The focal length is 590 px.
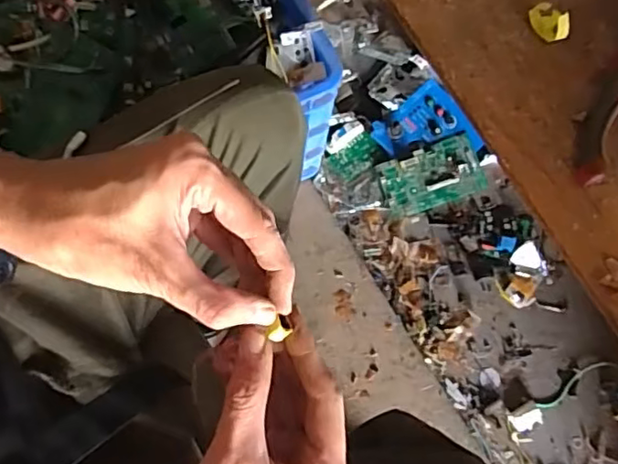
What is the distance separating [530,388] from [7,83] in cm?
92.4

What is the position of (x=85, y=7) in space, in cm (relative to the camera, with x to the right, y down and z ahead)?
(-23.8, -23.9, 63.6)

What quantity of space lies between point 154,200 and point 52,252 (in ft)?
0.171

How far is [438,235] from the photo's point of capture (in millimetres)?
1097

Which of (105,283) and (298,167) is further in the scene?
(298,167)

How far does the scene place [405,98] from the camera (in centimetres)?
112.8

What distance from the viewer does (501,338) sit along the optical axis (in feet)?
3.482

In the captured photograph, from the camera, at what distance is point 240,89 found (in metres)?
0.543

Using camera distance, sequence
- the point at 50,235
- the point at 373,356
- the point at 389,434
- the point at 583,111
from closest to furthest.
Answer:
the point at 50,235 < the point at 583,111 < the point at 389,434 < the point at 373,356

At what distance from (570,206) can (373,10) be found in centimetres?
97.4

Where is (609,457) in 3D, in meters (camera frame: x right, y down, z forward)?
(0.519, 0.388, 1.017)

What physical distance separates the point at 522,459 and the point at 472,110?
83.1 centimetres

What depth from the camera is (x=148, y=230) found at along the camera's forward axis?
0.895ft

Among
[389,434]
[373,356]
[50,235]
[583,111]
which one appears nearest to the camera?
[50,235]

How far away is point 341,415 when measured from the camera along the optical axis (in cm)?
29.5

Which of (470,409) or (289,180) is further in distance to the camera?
(470,409)

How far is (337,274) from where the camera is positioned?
105.4cm

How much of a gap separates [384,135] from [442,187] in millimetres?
147

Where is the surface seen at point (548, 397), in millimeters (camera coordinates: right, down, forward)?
(421, 290, 1034)

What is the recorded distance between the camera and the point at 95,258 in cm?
27.2

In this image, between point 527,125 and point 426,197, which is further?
point 426,197

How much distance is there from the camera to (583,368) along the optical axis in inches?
41.44

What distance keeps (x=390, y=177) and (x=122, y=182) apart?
34.02 inches
